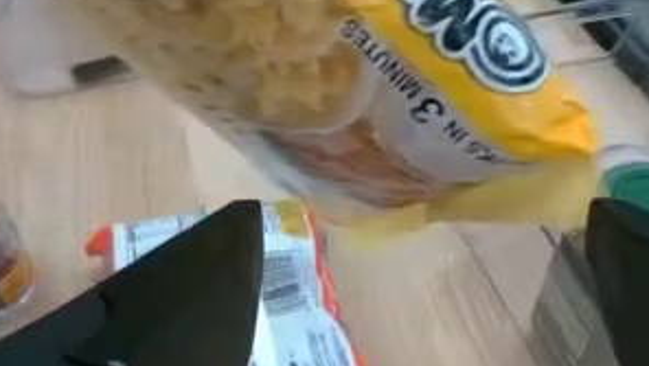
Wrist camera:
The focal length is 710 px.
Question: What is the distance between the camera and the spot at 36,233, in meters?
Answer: Roughly 0.386 m.

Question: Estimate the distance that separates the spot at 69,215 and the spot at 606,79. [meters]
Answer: Roughly 0.353 m.

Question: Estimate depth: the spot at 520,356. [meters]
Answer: Roughly 0.341 m.

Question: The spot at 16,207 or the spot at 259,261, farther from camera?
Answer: The spot at 16,207.

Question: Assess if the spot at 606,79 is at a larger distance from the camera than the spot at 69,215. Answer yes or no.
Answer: Yes.

